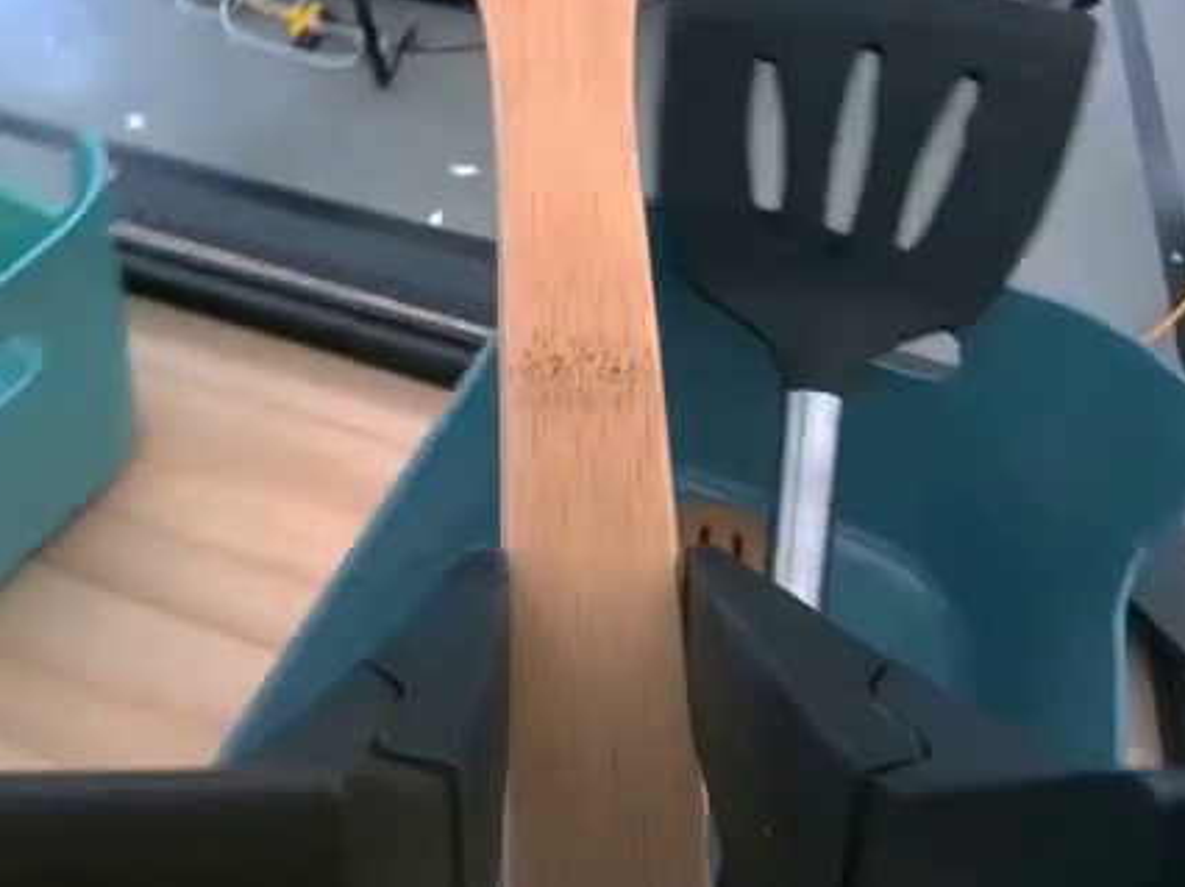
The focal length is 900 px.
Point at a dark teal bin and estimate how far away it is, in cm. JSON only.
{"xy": [1022, 465], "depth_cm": 28.8}
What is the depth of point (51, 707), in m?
0.287
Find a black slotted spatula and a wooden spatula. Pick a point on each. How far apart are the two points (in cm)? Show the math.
Black slotted spatula: at (838, 296), depth ~ 27.0 cm
Wooden spatula: at (607, 868), depth ~ 9.1 cm
Offset in the image plane ~ 12.1 cm
Depth offset = 27.0 - 9.1 = 17.9 cm
Distance = sqrt(offset in the image plane**2 + depth offset**2) = sqrt(12.1**2 + 17.9**2) = 21.6 cm
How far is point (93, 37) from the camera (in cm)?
213.5
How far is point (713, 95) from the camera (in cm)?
26.8
